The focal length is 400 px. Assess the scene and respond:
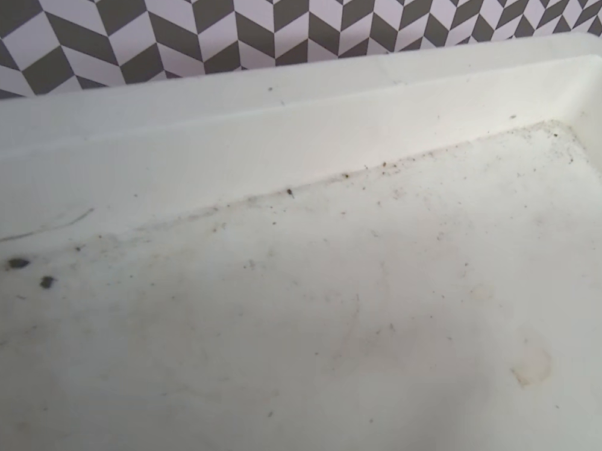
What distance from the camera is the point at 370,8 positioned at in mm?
326

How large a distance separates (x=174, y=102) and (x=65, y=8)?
0.668ft

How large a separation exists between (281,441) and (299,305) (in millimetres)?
37

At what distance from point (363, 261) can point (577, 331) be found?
0.289 feet

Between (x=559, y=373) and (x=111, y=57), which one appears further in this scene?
(x=111, y=57)

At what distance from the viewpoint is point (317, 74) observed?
0.135m

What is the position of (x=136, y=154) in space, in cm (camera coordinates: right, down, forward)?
(-4.2, -1.8, 12.6)

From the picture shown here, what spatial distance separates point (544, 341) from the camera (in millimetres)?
134

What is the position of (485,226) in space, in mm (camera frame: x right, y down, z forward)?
(76, 0, 154)

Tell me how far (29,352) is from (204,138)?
6.9 centimetres

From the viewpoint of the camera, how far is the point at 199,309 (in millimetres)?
134

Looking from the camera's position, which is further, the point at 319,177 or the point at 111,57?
the point at 111,57

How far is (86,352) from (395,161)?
0.117 metres

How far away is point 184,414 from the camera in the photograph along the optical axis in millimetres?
121

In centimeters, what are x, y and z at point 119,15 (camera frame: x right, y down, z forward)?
(-10.6, -12.1, 29.0)

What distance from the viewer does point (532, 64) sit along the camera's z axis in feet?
0.499

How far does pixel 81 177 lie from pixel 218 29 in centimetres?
22.0

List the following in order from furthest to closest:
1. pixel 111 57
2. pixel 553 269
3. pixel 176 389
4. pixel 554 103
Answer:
pixel 111 57
pixel 554 103
pixel 553 269
pixel 176 389

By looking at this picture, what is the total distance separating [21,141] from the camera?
0.116 metres

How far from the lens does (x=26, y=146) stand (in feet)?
0.381

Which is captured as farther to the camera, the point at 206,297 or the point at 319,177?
the point at 319,177

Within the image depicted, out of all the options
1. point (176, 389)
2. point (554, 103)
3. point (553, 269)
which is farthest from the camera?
point (554, 103)

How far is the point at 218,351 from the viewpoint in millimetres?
129
